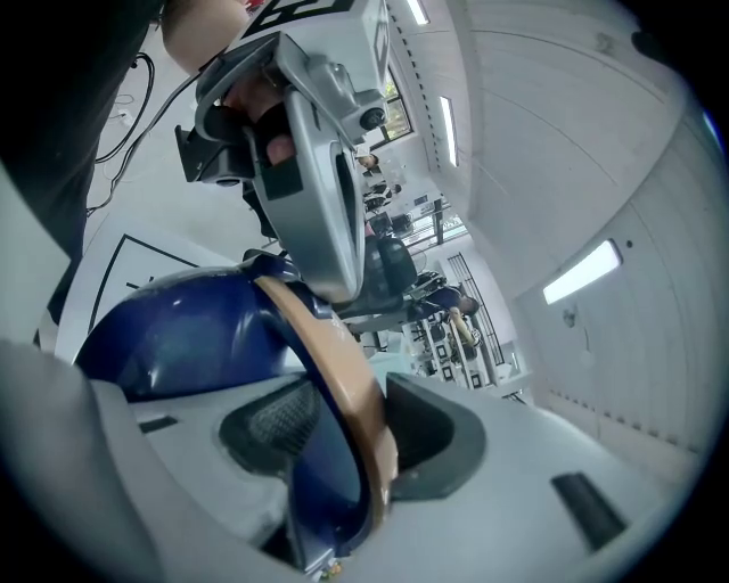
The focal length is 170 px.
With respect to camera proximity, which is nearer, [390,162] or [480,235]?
[480,235]

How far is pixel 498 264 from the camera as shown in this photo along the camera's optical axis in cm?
262.6

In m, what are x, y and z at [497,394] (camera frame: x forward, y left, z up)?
(2.095, -2.321, -1.728)

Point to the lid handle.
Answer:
(329, 341)

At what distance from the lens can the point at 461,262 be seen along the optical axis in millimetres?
6618

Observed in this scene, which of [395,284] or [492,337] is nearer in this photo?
[395,284]

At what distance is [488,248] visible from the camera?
277.7 centimetres

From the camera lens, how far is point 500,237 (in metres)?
2.310

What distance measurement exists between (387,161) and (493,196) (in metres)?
2.460

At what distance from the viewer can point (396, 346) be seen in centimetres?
206.0

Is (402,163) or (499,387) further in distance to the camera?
(402,163)

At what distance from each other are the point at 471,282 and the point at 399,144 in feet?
19.428

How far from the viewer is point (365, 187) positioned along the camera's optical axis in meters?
3.683

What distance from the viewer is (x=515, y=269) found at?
2.188 m

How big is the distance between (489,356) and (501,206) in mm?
2285

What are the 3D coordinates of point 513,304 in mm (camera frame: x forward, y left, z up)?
(2409, -2770, -265)

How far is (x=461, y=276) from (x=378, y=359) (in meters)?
6.369

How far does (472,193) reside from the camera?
244.1 centimetres
